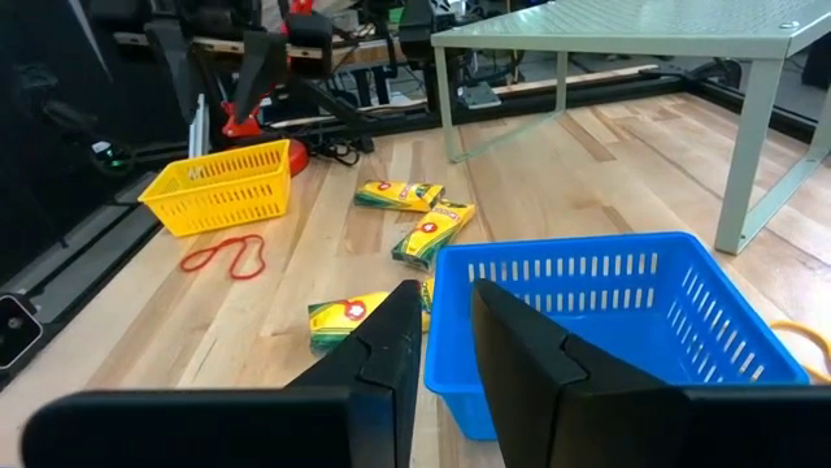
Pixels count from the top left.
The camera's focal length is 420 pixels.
On the horizontal axis of the image, the gripper is positioned relative to the yellow bin at (217, 190) on the right.
The yellow Crayola crayon pack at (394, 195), compared to the yellow bin at (217, 190), appears on the right side in the image.
